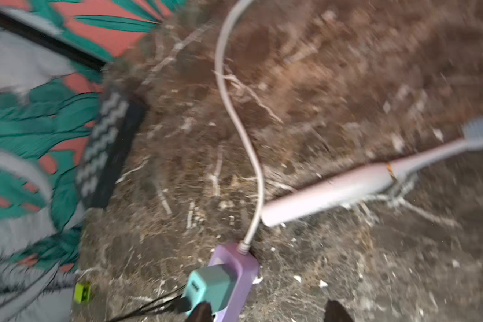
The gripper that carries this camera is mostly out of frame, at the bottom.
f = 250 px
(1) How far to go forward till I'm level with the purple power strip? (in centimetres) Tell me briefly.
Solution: Close to 14.1 cm.
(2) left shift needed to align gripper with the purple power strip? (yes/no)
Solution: yes
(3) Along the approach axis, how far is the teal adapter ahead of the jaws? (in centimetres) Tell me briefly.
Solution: Looks like 10.8 cm.
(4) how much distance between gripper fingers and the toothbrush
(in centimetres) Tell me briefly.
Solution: Something like 15.6 cm.
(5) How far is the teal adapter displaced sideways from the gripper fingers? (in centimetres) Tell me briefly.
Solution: 5.4 cm to the left, approximately.
